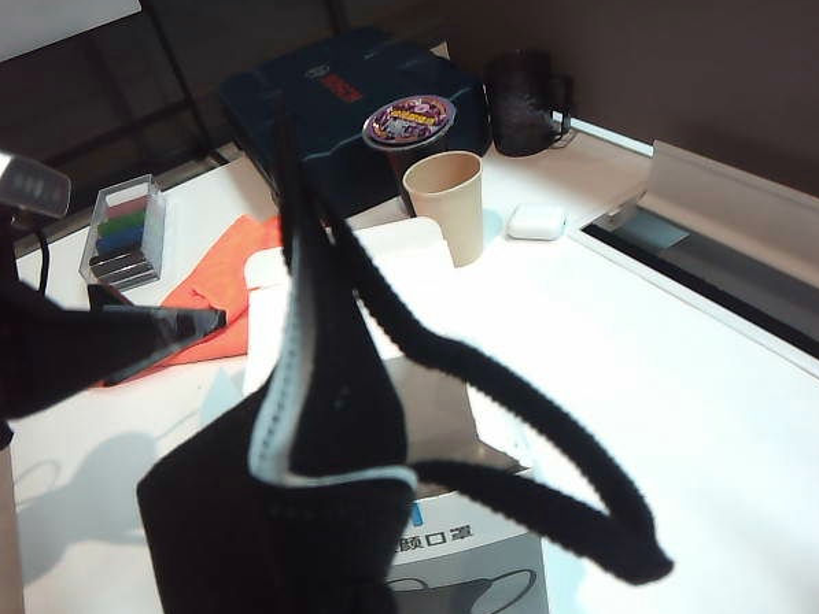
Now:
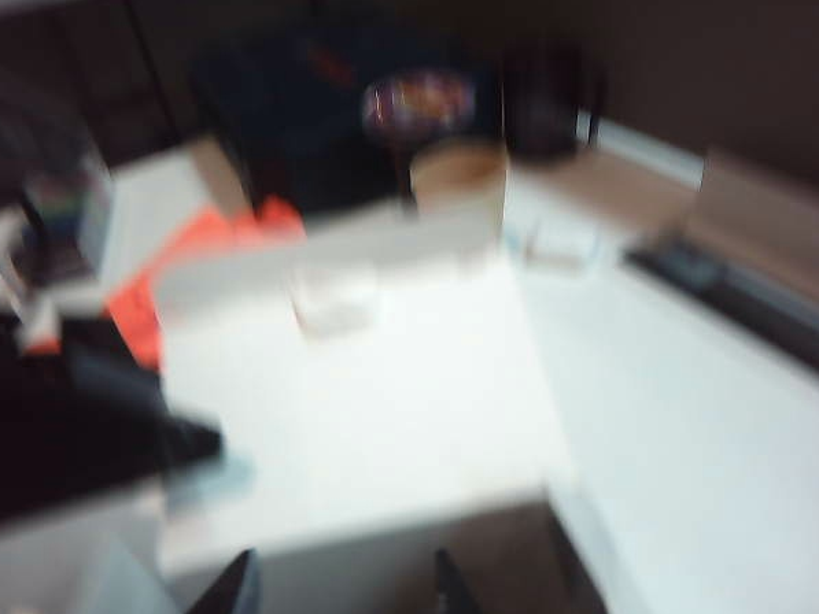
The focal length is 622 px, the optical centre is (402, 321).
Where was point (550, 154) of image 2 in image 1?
[529, 146]
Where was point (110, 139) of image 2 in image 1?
[150, 154]
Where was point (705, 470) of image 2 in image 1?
[634, 391]
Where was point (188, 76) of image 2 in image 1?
[220, 102]
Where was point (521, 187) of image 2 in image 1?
[505, 176]
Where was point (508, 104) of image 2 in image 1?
[490, 107]
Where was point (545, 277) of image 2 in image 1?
[521, 252]
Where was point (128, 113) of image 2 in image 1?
[165, 129]
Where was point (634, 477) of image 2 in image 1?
[579, 399]
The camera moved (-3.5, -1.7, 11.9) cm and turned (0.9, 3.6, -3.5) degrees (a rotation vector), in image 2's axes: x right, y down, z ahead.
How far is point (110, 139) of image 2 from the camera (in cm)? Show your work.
Same point in image 1: (150, 154)
Lens distortion: small
Without the rotation = (150, 154) rotated by (-0.9, -3.6, 3.5) degrees = (115, 143)
Shift in x = 115 − 110 = 5 px, too small to triangulate
Depth ≈ 233.2 cm
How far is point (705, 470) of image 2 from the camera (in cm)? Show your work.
Same point in image 1: (634, 391)
Lens distortion: small
Without the rotation = (634, 391) rotated by (-0.9, -3.6, 3.5) degrees = (586, 412)
Shift in x = 586 − 705 = -119 px
Pixels from centre = 586 − 402 = 184 px
Depth = (focal length × move right − pixels from centre × move ahead) ÷ shift = (622 × (-3.5) − 184 × 11.9) ÷ (-119) = (-2177 − 2189.6) ÷ (-119) = -4366.6 ÷ (-119) = 36.7 cm
